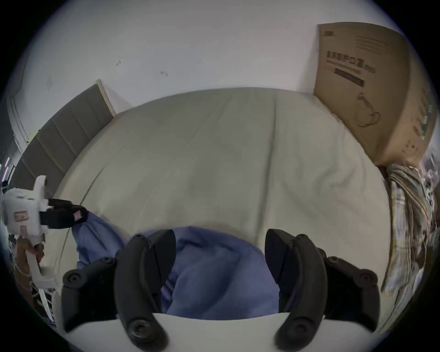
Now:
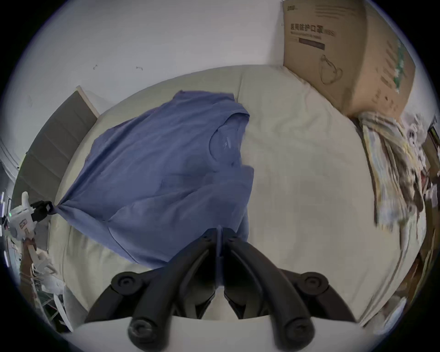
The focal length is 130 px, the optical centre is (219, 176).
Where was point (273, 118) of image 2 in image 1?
[314, 170]
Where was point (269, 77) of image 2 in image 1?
[304, 110]
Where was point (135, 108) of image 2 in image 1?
[154, 119]
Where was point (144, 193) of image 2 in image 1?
hidden
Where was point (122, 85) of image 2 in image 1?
[144, 88]
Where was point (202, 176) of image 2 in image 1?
[233, 245]
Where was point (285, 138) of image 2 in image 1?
[325, 200]
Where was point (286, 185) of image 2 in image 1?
hidden
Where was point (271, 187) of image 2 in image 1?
hidden
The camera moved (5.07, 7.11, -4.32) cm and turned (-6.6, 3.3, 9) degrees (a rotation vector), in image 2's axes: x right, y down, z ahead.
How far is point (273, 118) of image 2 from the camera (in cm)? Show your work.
Same point in image 1: (314, 170)
Lens distortion: too large to triangulate
Depth ≈ 28.0 cm
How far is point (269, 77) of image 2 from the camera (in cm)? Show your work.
Same point in image 1: (304, 110)
Lens distortion: too large to triangulate
Depth ≈ 43.8 cm
